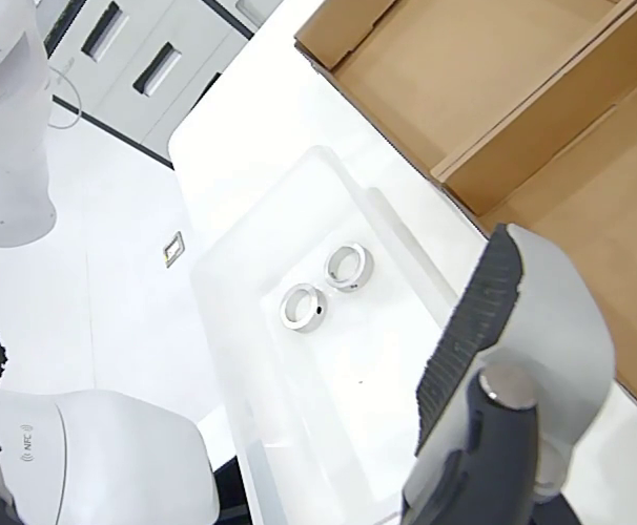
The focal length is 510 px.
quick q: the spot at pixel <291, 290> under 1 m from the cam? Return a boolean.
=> True
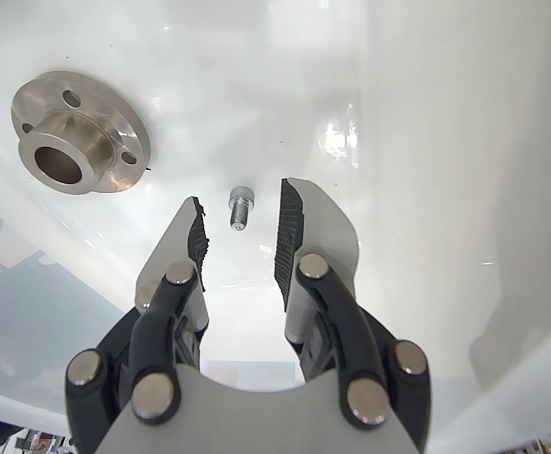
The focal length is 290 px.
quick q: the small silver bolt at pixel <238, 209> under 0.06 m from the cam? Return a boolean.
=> False
